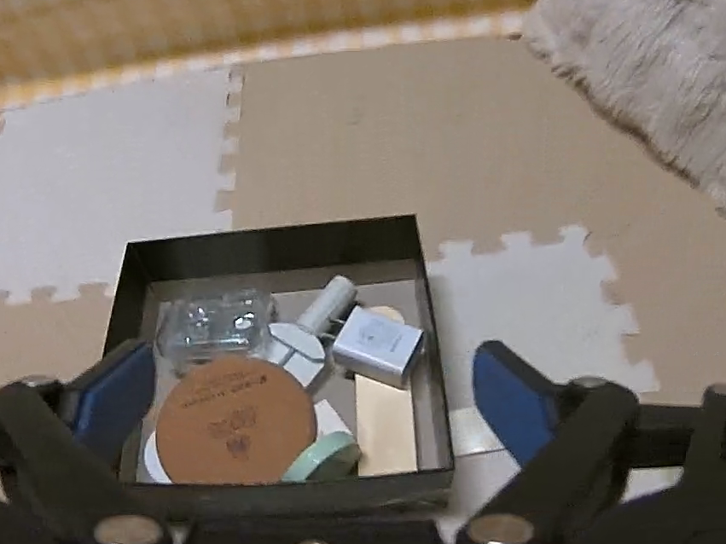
Query: Let me know whether the white charger at 378,343 exceeds 31 millimetres in width. Reply YES or NO.
Result: YES.
Query: distance between the white tube at 330,300 and the round cork coaster at 233,422? A rough figure will do.
Result: Around 105 millimetres.
Query: Camera-wise, the black open box at 271,237 or the pale green roll at 322,458, which is closer?
Result: The pale green roll.
